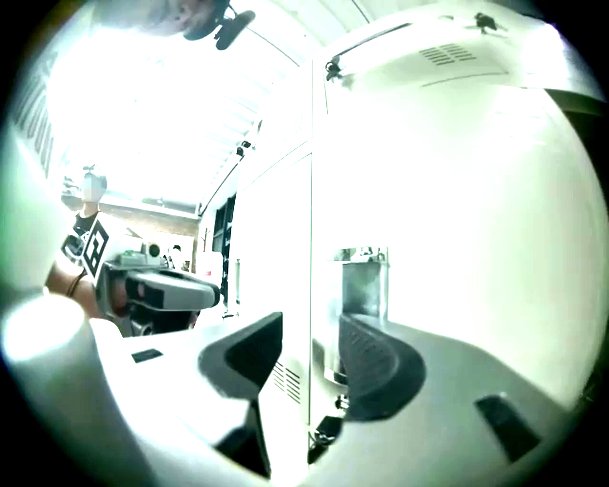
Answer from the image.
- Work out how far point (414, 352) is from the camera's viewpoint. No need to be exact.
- 44 mm
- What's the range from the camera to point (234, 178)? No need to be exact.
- 2215 mm
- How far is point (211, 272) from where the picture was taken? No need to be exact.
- 1392 mm
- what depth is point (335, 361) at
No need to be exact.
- 128 mm
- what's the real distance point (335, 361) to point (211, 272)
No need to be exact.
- 1695 mm
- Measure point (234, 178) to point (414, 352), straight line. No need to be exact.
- 2800 mm
